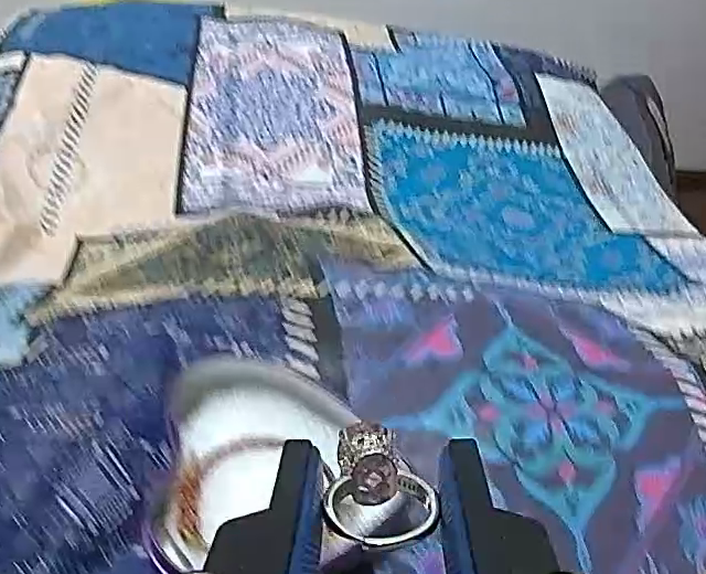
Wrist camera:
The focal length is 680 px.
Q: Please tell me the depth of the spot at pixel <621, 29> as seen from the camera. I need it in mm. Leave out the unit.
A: 1551
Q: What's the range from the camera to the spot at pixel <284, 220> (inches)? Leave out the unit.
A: 20.3
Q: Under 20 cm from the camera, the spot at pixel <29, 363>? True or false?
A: False
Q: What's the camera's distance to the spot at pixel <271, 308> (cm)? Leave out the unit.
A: 33.3
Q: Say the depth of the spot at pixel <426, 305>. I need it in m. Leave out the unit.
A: 0.354
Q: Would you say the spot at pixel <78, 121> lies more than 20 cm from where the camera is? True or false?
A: True
